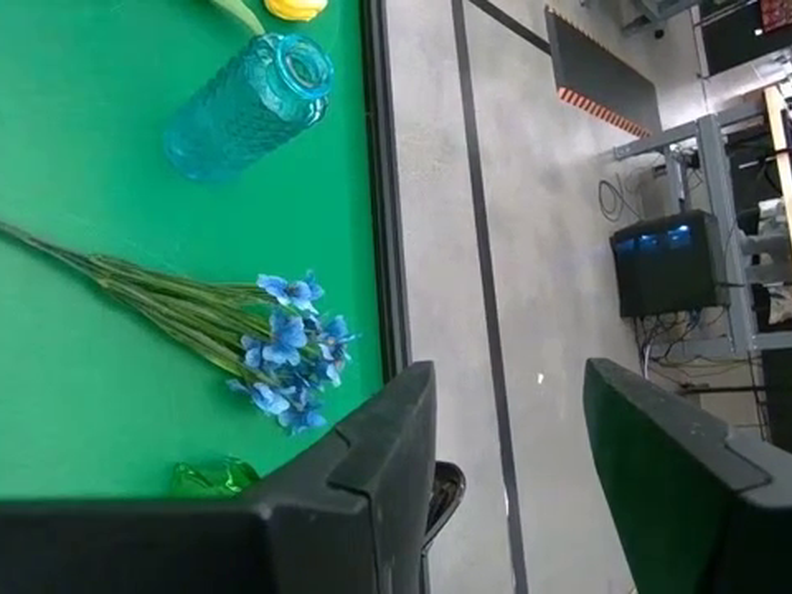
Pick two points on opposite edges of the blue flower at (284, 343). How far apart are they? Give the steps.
Real size: about 3.2 cm
Opposite edges: (280, 363), (291, 317)
Apparent size = sqrt((291 - 280)^2 + (363 - 317)^2) = 47 px
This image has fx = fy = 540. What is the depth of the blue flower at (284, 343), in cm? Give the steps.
Distance = focal length * real size / apparent size = 540 * 3.2 / 47 = 36.8 cm
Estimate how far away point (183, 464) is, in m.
0.34
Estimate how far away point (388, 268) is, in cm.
47.7
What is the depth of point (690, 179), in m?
3.08
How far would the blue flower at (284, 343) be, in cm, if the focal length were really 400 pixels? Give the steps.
Distance = focal length * real size / apparent size = 400 * 3.2 / 47 = 27.2 cm
